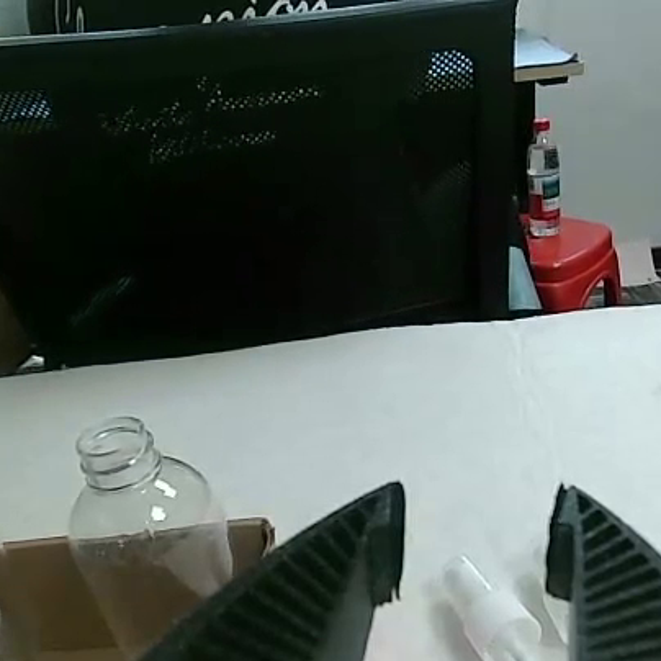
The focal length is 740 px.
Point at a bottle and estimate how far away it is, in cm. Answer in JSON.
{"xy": [542, 154], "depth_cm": 132.9}
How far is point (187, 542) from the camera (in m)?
0.208
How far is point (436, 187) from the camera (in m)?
0.552
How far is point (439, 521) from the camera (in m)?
0.321
